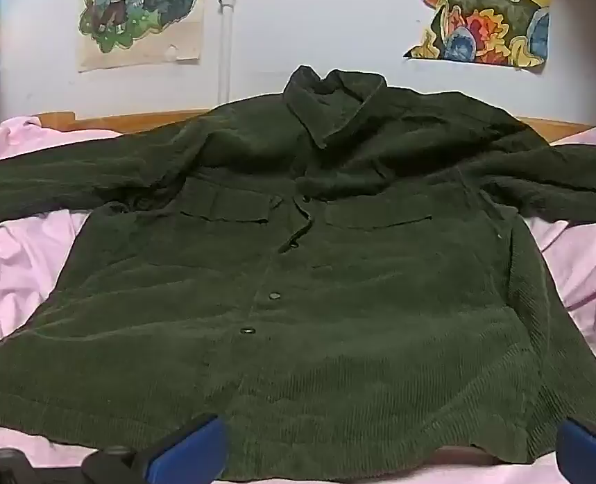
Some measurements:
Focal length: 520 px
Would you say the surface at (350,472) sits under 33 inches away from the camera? yep
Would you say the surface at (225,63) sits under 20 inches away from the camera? nope
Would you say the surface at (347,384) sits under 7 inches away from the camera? nope
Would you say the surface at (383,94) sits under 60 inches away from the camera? yep
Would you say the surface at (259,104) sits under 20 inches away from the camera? nope
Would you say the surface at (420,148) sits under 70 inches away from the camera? yep
